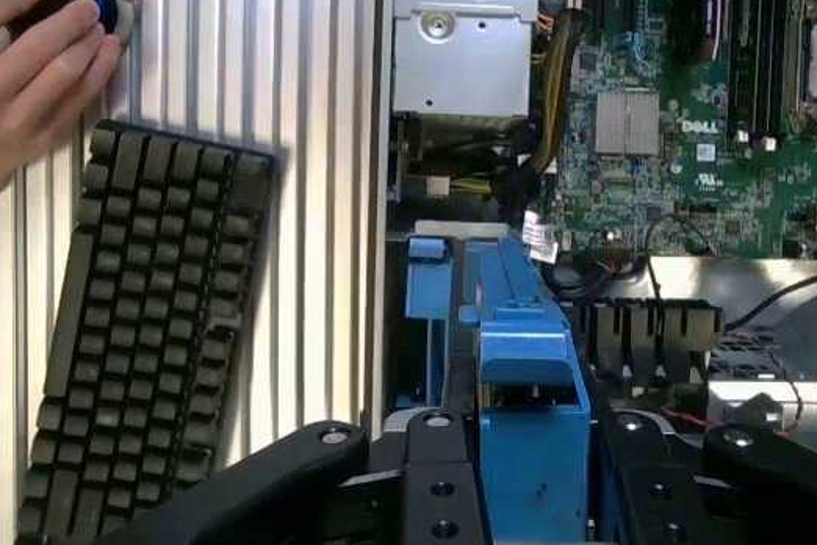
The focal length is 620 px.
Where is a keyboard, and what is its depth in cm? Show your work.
Pixel: (130, 324)
Endpoints: (54, 337), (232, 373)
Size in pixels = sqrt((232 - 54)^2 + (373 - 337)^2) = 182 px
Actual size: about 12.1 cm
Depth = focal length * actual size / size in pixels = 620 * 12.1 / 182 = 41.2 cm
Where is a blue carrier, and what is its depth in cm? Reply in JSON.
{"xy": [531, 407], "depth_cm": 11.5}
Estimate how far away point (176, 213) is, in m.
0.42
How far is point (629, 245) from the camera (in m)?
0.44
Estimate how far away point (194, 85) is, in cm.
45.0
